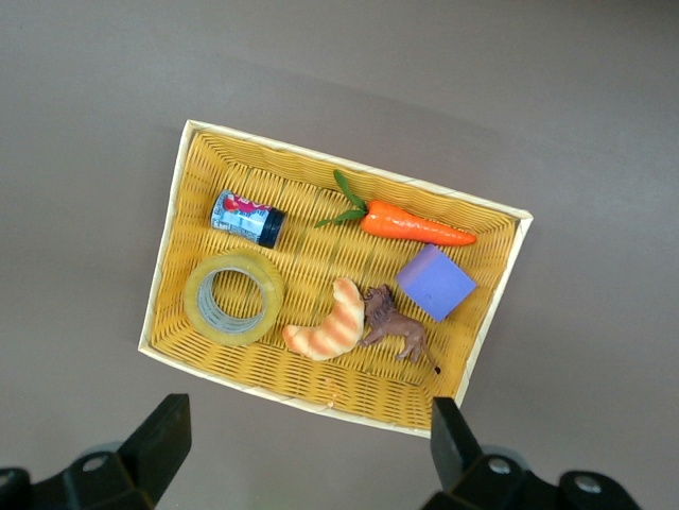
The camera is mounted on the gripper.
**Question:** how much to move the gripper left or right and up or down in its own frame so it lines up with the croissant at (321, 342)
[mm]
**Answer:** Move the gripper 11mm to the left and 85mm down.

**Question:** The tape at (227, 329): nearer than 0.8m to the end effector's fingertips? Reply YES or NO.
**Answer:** YES

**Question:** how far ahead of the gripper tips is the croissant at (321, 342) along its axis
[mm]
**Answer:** Estimated 333mm.

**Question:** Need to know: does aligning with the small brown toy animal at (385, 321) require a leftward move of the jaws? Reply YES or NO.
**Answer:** NO

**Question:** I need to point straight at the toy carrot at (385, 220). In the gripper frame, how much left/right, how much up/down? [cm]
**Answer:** Go 6.4cm to the right and 6.5cm up.

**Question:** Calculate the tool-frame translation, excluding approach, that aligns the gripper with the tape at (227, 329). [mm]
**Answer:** To center the tape at (227, 329) on the tool axis, the gripper moves 124mm to the left and 66mm down.

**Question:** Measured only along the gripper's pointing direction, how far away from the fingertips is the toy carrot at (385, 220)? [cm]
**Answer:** Still 32.3cm.

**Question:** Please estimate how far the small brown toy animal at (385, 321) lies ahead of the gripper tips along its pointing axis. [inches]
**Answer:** Approx. 13.1in.

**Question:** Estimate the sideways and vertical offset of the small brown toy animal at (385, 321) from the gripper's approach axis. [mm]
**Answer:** Shift 67mm to the right and 58mm down.

